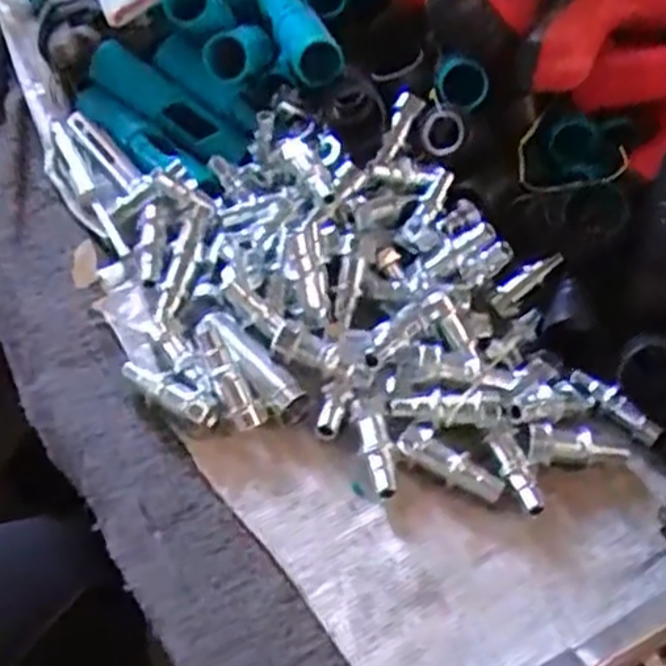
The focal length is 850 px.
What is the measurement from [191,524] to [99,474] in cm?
5.6

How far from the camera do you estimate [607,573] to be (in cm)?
39.6

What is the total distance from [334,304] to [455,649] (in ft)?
0.634

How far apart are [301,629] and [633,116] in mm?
372

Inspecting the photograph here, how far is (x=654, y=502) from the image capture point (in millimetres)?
424

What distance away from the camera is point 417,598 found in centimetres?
36.7

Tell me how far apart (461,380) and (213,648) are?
174 mm

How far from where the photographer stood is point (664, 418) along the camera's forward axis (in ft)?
1.433

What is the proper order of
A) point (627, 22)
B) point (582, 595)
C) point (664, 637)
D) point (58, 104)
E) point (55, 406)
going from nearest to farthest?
point (664, 637) → point (582, 595) → point (55, 406) → point (627, 22) → point (58, 104)

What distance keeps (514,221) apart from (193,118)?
0.719ft

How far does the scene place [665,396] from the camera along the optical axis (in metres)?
0.438

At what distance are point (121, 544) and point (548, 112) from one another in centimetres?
36.7

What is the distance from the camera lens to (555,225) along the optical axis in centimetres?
50.0

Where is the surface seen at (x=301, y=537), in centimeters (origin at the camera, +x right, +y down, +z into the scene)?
(-1.4, 9.3, 38.4)

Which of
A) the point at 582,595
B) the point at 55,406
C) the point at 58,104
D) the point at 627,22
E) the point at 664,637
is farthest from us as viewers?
the point at 58,104

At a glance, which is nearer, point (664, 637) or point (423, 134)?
point (664, 637)

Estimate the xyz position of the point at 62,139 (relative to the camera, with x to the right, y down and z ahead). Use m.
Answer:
(-0.173, -0.123, 0.539)

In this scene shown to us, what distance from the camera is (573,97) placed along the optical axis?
1.756 ft

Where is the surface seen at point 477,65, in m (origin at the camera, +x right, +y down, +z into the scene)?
(0.088, -0.163, 0.522)

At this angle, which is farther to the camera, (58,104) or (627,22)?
(58,104)

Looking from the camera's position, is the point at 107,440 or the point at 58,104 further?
the point at 58,104

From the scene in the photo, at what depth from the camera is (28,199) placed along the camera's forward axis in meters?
0.522

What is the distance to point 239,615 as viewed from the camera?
35.3 centimetres
